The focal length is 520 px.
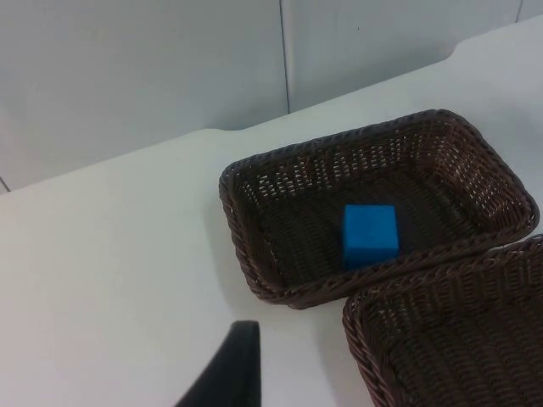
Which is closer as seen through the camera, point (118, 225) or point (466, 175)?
point (466, 175)

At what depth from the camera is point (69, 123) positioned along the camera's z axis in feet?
2.111

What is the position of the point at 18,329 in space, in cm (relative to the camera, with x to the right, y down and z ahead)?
(-26.6, 12.1, 54.4)

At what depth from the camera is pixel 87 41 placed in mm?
582

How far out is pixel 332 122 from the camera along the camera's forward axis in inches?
28.27

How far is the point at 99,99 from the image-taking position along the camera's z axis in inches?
25.07

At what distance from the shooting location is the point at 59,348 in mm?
526

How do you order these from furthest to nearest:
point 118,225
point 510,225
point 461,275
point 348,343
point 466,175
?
1. point 118,225
2. point 466,175
3. point 510,225
4. point 461,275
5. point 348,343

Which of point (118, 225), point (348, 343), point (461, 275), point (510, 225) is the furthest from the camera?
point (118, 225)

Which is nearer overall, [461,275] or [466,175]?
[461,275]

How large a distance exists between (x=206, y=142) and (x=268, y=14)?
183 millimetres

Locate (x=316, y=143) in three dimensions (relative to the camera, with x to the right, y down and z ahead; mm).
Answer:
(48, -79, 591)

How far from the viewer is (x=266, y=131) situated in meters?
0.716

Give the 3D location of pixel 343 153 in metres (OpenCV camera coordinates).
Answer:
(0.079, -0.068, 0.599)

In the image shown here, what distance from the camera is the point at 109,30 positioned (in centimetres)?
58.2

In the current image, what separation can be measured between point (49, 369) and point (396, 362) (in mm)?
333

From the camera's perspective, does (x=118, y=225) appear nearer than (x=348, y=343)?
No

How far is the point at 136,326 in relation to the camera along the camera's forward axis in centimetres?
53.5

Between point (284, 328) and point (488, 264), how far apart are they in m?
0.202

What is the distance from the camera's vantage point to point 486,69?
0.767m

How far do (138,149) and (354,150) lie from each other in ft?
0.983

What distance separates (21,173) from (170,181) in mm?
186

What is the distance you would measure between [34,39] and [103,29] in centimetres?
7.3
